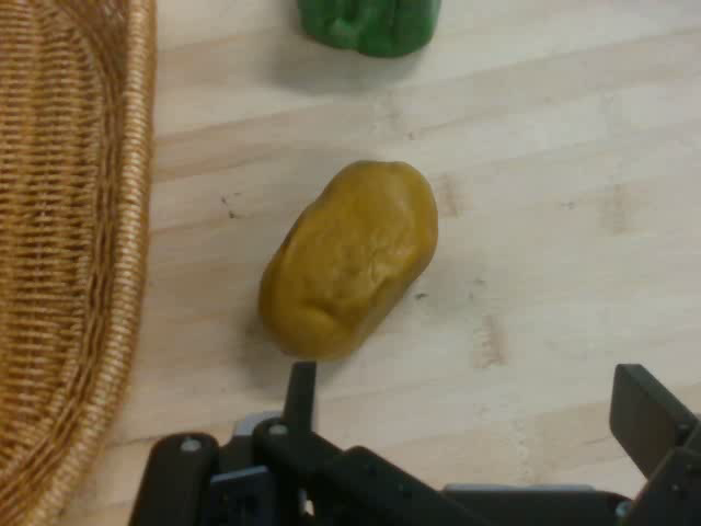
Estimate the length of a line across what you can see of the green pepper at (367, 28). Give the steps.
True size ~ 6.3 cm
Edge pixels: (305, 28), (434, 28)
Size in the image = 434 - 305 = 129 px
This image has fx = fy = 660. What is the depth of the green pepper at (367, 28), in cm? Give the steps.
Distance from the camera = focal length * true size / size in the image = 660 * 6.3 / 129 = 32.2 cm
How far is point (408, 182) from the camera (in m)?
0.267
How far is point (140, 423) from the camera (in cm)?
29.8
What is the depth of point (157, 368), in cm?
30.4
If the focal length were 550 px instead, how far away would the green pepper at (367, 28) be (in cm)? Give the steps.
Distance from the camera = focal length * true size / size in the image = 550 * 6.3 / 129 = 26.9 cm
